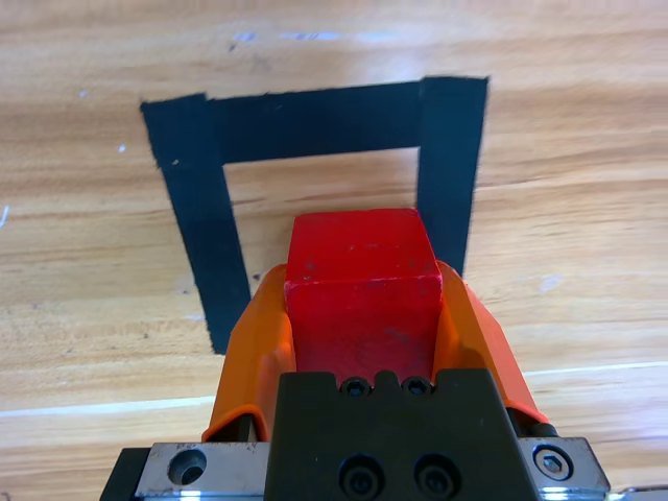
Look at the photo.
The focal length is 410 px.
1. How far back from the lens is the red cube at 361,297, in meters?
0.107m
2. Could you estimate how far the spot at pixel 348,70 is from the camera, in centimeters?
11.7cm
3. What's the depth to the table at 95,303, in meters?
0.157m
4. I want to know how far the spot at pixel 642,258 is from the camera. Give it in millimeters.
156mm
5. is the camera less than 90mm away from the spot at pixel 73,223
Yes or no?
no
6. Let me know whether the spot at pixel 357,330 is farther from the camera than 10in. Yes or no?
no
